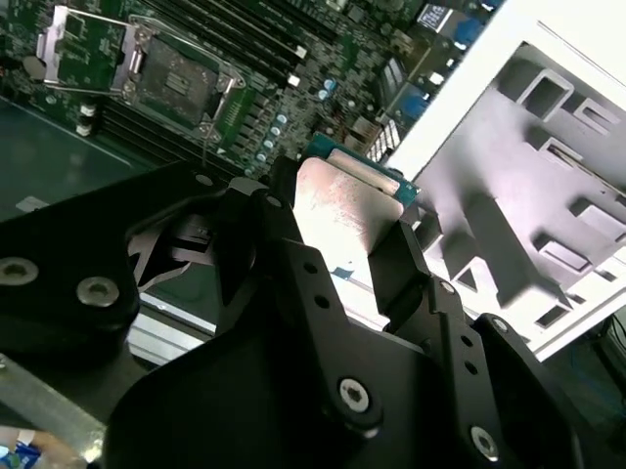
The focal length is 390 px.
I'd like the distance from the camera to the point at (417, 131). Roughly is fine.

Looks like 0.18 m.

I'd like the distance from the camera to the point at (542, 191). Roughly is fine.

Looks like 0.36 m.

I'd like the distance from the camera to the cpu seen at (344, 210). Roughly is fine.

Looks like 0.15 m.

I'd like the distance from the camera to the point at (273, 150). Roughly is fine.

Looks like 0.35 m.

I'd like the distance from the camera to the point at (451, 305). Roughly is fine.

Looks like 0.11 m.

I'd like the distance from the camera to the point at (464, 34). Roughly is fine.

Looks like 0.19 m.

